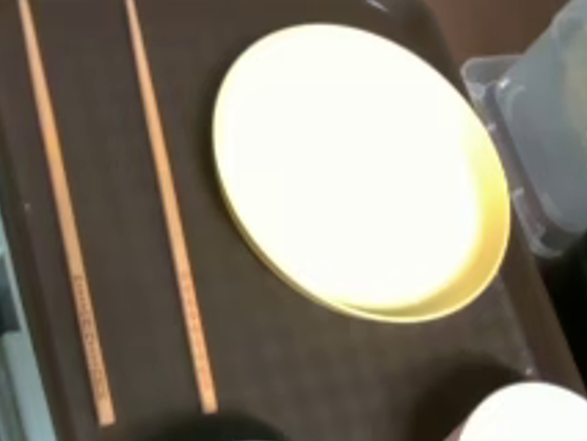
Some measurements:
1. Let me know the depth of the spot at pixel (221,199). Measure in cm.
47.7 cm
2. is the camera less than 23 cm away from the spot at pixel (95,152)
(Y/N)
N
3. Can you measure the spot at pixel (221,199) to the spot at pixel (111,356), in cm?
11.0 cm
